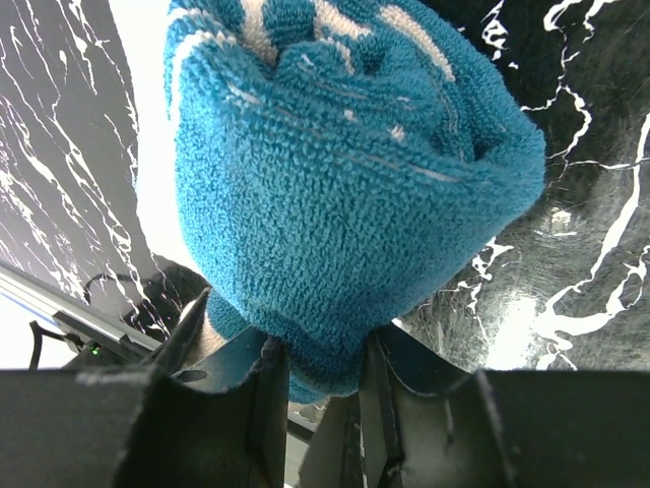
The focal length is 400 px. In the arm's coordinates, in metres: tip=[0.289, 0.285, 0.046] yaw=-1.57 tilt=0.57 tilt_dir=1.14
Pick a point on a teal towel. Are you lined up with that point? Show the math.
Teal towel: pixel (355, 149)
Spot straight below the gripper: (368, 246)
Offset right in the image ≈ 0.024 m (measured parallel to the ground, though from here the point appears left of the landing spot)
Offset up in the image ≈ 0.074 m
Image right, in the arm's axes = (cos(yaw), sin(yaw)) = (cos(-1.57), sin(-1.57)) = (0.001, -1.000)
Image up, in the arm's axes = (-sin(yaw), cos(yaw)) = (1.000, 0.001)
Move = offset right × image right + offset up × image up = 0.024 × (0.001, -1.000) + 0.074 × (1.000, 0.001) = (0.074, -0.024) m
Goal = tip + move = (0.289, 0.285) + (0.074, -0.024) = (0.363, 0.261) m
Length of the move = √(0.074² + (-0.024)²) = 0.078 m
Lined up (within 0.02 m)? 0.078 ≥ 0.02, so no
